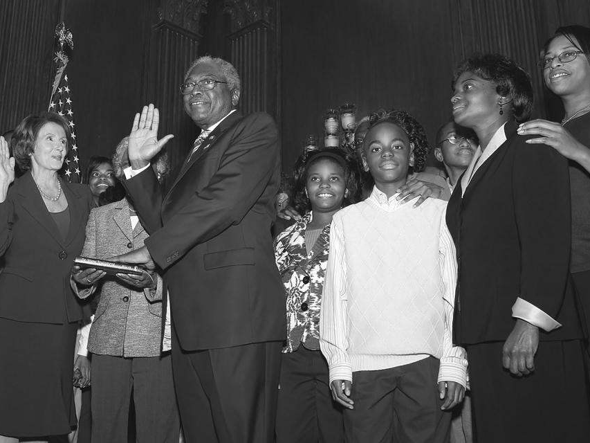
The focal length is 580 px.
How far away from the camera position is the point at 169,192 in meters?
2.16

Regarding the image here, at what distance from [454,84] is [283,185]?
1626 mm

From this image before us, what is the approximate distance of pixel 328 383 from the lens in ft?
7.95

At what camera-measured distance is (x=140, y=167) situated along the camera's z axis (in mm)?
2279

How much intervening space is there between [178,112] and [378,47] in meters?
1.93

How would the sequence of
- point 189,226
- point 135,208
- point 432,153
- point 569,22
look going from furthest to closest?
point 432,153, point 569,22, point 135,208, point 189,226

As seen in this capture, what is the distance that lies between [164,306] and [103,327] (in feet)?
2.13

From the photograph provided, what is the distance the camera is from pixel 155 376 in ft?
8.37

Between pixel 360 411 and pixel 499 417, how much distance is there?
0.50 metres

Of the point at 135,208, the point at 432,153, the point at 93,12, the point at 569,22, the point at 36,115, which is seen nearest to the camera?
the point at 135,208

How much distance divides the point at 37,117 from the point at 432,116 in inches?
106

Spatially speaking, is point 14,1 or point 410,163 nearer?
point 410,163

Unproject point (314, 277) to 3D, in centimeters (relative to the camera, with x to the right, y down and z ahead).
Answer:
(9, 25, 262)

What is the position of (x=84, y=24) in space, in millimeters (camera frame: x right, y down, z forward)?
(-1769, -1650, 4901)

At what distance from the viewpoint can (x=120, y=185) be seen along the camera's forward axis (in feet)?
10.2

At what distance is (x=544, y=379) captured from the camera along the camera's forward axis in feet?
5.50

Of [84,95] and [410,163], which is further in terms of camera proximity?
[84,95]

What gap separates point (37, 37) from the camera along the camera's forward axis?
4.71m

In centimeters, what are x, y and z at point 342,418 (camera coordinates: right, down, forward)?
(20, 83, 247)

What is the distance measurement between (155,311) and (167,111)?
3.11 metres

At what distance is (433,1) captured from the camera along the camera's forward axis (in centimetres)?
438

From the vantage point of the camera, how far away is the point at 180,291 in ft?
6.53

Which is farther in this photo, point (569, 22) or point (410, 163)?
point (569, 22)
